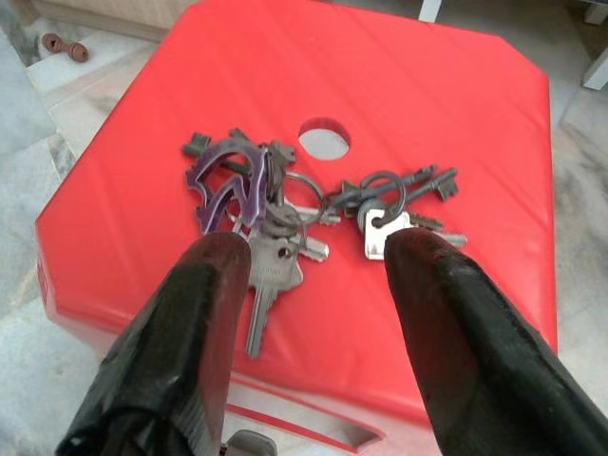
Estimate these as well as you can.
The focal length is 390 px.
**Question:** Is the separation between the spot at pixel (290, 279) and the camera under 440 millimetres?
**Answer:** Yes

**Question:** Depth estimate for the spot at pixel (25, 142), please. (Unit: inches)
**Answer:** Maybe 30.3 inches.

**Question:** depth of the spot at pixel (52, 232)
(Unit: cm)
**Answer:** 19.5 centimetres from the camera.

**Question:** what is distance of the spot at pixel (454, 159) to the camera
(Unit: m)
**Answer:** 0.217 metres, roughly.

